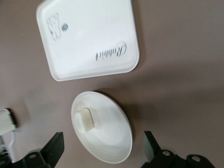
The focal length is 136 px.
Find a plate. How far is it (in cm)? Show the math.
Position in the image: (108, 136)
Edges: (80, 94), (124, 160)
Size in the image = √((124 − 80)² + (160 − 94)²) = 79 px
True size ≈ 19.7 cm
Distance from the camera = focal length × true size ÷ size in the image = 136 × 19.7 ÷ 79 = 33.9 cm
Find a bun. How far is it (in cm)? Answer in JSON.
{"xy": [84, 119], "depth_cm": 36.0}
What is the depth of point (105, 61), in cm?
31.2
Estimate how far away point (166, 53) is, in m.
0.236
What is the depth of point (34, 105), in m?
0.592
